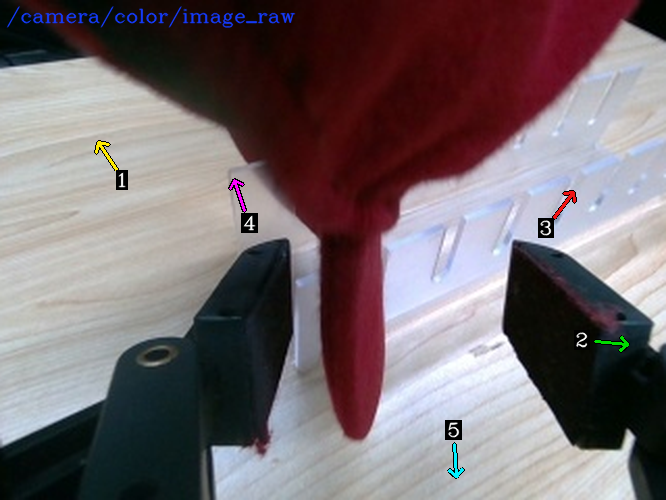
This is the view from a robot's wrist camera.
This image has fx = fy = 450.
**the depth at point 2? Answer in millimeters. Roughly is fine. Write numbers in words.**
Sixty-seven millimetres.

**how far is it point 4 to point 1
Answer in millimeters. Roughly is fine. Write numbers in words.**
One hundred fifty-seven millimetres.

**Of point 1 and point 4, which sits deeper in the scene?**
Point 1.

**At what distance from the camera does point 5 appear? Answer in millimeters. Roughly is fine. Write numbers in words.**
One hundred seventy-nine millimetres.

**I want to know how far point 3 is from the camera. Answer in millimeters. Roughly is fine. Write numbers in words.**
Two hundred twenty-two millimetres.

